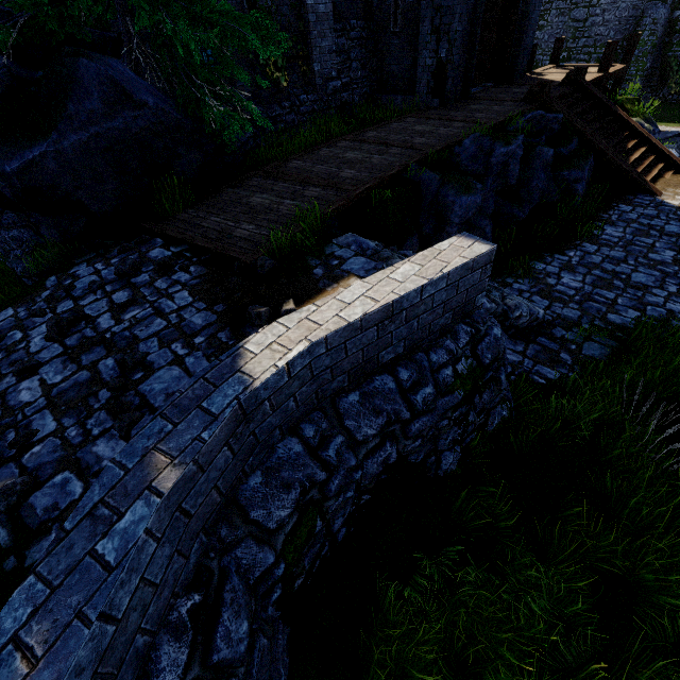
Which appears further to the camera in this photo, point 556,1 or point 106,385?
point 556,1

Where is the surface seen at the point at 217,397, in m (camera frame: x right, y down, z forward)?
(-0.84, 0.40, 2.32)

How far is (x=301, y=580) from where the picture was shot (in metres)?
3.02

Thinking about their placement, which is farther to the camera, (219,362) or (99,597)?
(219,362)

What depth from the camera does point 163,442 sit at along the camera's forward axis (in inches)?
82.6

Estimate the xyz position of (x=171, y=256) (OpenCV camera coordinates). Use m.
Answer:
(-2.47, -1.22, 4.98)

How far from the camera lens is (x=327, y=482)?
9.94 ft

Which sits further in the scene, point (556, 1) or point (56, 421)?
point (556, 1)

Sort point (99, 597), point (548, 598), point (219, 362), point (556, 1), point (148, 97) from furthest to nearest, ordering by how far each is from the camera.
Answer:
point (556, 1)
point (148, 97)
point (548, 598)
point (219, 362)
point (99, 597)

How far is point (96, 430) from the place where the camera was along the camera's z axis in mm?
2939

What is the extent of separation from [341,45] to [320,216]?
9.14 m

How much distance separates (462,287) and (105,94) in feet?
18.6

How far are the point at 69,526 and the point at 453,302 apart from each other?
345 centimetres

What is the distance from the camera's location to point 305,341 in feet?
8.73

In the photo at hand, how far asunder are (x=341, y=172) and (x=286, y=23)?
6.11 m

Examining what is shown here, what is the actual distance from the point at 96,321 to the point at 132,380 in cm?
139

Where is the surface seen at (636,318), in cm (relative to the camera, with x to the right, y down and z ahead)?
(546, -40, 625)

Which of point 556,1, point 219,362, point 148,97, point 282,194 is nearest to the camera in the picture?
point 219,362

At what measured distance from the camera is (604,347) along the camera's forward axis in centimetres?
578

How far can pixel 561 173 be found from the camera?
866 cm

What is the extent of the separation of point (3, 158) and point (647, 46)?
3934 cm

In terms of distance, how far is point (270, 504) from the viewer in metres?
2.62

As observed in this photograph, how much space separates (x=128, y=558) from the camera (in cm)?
164
